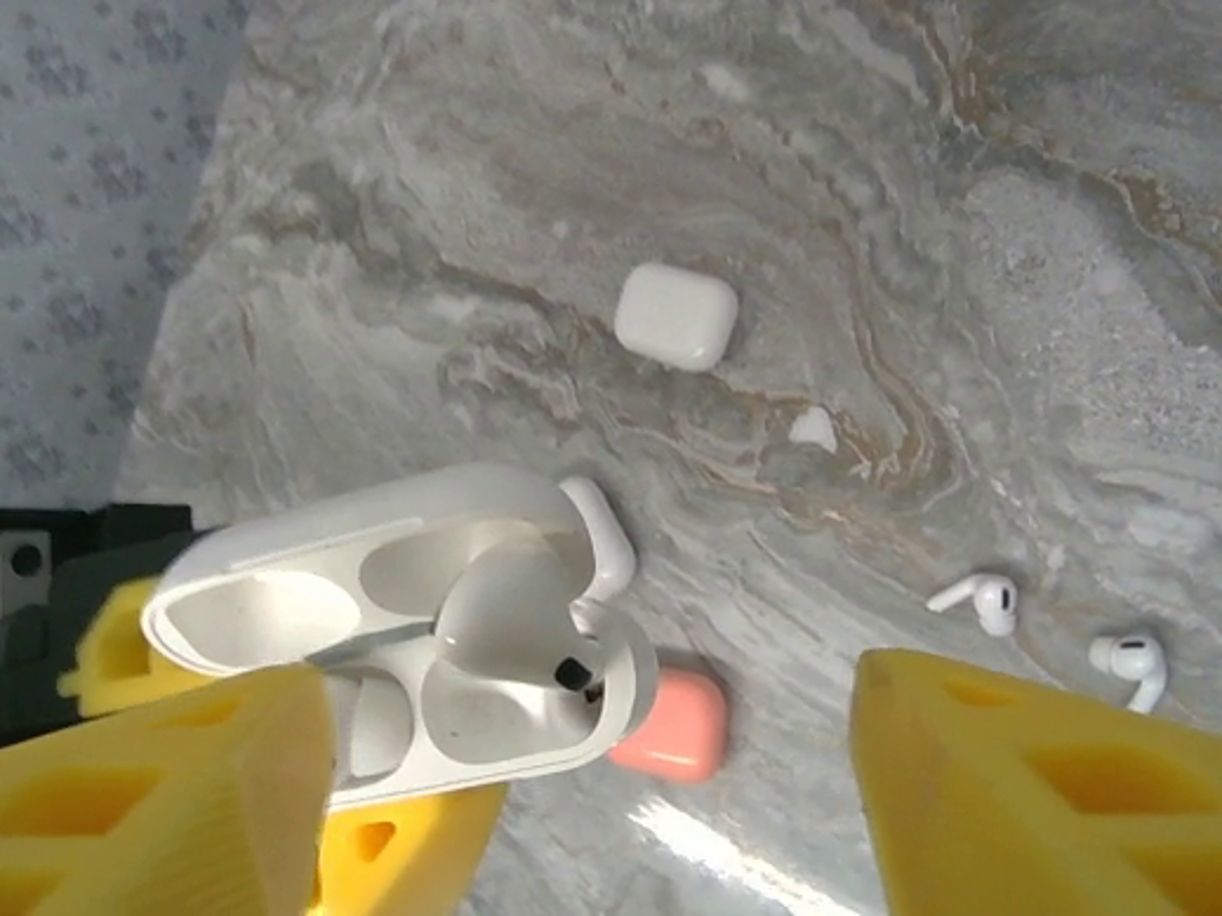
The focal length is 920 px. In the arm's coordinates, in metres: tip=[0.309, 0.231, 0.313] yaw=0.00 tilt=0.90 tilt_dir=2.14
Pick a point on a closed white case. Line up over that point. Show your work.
Closed white case: at (676, 316)
Where the gripper would land: (1055, 627)
Offset right in the picture ≈ -0.136 m
Offset up in the picture ≈ 0.140 m
Picture right, in the arm's axes = (cos(yaw), sin(yaw)) = (cos(0.00), sin(0.00)) = (1.000, 0.000)
Picture up, in the arm's axes = (-sin(yaw), cos(yaw)) = (0.000, 1.000)
Move = offset right * picture right + offset up * picture up = -0.136 * (1.000, 0.000) + 0.140 * (0.000, 1.000) = (-0.136, 0.140) m
New position = tip + move = (0.309, 0.231) + (-0.136, 0.140) = (0.173, 0.371) m
Distance to move = sqrt((-0.136)^2 + 0.140^2) = 0.195 m
Lined up to begin with (within 0.02 m)? 0.195 >= 0.02, so no
